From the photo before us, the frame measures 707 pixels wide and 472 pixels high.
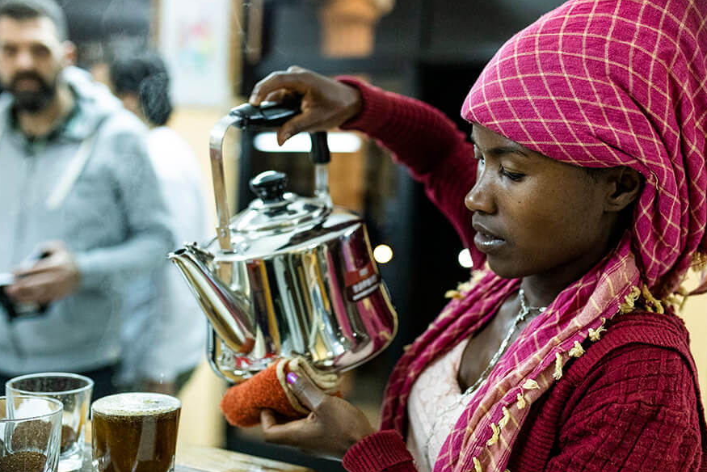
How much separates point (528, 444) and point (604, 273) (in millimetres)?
203

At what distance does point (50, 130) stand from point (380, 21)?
1214 mm

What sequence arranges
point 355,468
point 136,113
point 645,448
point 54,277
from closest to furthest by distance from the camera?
point 645,448 → point 355,468 → point 54,277 → point 136,113

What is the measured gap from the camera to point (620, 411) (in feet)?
2.18

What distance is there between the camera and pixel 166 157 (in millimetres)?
2259

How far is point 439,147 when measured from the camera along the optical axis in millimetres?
1150

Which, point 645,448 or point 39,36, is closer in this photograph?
point 645,448

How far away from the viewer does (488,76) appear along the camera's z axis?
0.79m

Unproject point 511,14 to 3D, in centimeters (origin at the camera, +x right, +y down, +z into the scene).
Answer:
(50, -70, 224)

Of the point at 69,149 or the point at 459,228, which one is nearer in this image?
the point at 459,228

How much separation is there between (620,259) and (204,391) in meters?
2.34

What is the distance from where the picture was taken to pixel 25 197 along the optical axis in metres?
1.92

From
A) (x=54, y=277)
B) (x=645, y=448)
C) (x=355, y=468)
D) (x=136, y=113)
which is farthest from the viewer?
(x=136, y=113)

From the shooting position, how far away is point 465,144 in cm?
117

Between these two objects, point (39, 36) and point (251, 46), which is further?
point (251, 46)

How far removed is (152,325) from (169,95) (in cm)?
90

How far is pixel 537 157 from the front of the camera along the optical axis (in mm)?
759

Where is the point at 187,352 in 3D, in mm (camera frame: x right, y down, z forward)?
(-553, 388, 2359)

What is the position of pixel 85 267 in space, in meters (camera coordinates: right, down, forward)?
(-0.68, 0.08, 1.82)

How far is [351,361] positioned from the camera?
889 mm

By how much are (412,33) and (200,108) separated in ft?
2.96

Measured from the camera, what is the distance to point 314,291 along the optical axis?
0.85 m

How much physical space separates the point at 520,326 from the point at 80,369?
4.58ft
